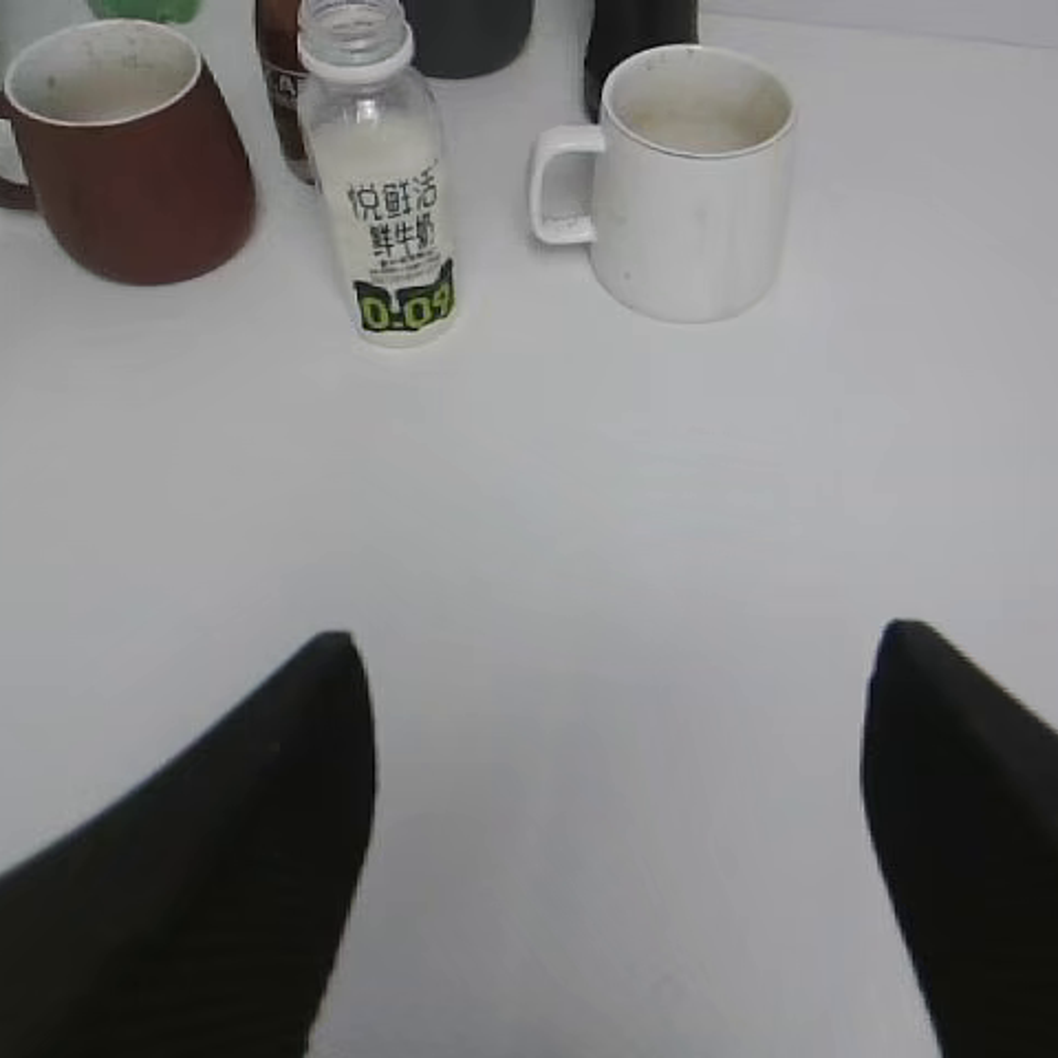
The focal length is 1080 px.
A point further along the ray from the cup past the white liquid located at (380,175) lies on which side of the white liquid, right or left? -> Right.
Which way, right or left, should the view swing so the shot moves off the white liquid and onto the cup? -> Left.
